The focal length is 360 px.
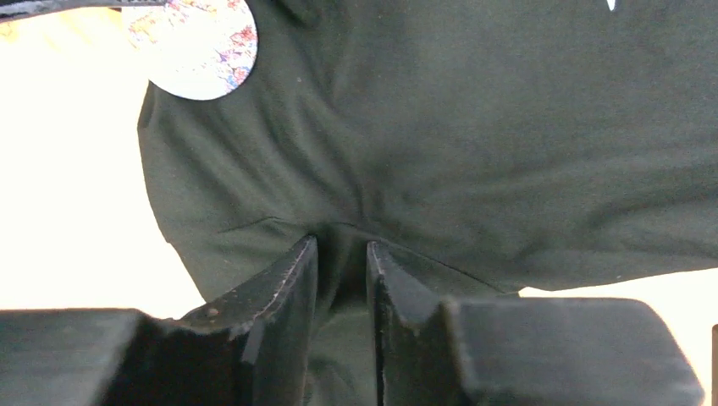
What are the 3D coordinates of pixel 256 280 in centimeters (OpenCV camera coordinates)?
(-2.7, 2.1, 9.8)

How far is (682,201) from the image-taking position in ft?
0.486

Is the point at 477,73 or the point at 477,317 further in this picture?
the point at 477,73

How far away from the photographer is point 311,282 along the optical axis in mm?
133

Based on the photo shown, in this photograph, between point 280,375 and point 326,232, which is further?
point 326,232

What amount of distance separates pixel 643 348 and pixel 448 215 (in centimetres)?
12.0

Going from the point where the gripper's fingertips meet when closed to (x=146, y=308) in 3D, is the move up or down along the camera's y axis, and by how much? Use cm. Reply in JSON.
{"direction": "down", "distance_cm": 3.2}

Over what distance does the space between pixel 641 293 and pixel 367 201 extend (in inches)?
5.01

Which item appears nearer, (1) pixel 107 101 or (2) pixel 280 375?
(2) pixel 280 375

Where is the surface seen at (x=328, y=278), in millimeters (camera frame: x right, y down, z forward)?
(-11, 33, 154)

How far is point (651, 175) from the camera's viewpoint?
14.7 centimetres

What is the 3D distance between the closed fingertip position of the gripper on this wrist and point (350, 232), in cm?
0.7

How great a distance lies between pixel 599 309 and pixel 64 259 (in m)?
0.202

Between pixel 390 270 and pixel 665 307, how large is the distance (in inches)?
5.58

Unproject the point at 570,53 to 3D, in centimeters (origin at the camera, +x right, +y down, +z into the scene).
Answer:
(8.3, -5.7, 14.0)

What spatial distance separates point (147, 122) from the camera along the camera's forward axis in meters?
0.150

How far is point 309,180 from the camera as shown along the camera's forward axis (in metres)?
0.148

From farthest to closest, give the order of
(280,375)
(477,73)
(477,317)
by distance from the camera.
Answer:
(477,73), (280,375), (477,317)

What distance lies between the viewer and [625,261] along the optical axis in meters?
0.150

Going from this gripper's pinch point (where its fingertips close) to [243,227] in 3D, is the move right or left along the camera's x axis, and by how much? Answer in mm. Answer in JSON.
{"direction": "left", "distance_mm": 41}

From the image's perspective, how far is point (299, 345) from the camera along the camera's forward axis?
4.31 inches

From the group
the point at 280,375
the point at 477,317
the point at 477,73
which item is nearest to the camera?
the point at 477,317

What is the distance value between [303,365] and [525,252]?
101 mm

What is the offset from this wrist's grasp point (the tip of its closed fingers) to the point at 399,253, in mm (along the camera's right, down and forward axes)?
(24, 4, 4)

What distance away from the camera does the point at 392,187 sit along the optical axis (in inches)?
5.89

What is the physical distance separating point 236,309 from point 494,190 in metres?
0.113

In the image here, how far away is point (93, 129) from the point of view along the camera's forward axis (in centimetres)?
15.2
